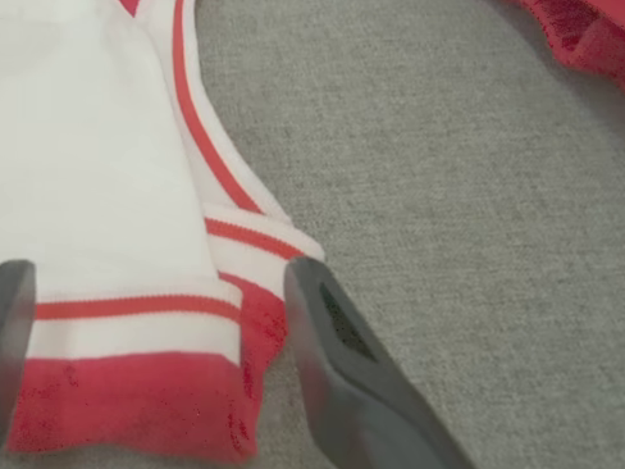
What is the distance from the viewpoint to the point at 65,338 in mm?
113

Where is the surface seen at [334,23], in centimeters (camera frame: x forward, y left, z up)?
(19.6, -0.7, 6.4)

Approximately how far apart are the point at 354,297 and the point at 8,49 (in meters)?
0.112

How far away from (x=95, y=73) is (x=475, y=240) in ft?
0.331

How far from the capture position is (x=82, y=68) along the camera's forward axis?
15.7cm

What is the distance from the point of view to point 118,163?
0.462 feet

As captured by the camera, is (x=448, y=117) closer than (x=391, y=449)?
No

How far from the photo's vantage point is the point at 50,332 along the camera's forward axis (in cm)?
11.3

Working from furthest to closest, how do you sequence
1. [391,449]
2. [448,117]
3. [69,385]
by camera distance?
[448,117] > [69,385] > [391,449]

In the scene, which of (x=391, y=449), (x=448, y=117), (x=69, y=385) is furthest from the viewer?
(x=448, y=117)

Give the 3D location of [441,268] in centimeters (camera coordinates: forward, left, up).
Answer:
(14.5, -2.7, -0.7)

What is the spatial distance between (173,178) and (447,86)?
3.31 inches

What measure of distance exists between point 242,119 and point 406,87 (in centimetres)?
4.6

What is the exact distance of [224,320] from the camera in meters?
0.118

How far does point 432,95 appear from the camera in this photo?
17.8 centimetres

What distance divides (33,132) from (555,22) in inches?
5.63

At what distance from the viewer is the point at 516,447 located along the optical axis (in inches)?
4.86

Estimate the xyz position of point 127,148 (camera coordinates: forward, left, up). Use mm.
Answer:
(144, 43, 20)

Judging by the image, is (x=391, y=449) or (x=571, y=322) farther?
(x=571, y=322)

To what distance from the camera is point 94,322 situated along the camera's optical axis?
0.115 m

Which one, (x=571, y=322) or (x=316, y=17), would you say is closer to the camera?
(x=571, y=322)

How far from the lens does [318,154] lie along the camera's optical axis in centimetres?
16.2

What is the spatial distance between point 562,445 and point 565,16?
0.118 metres
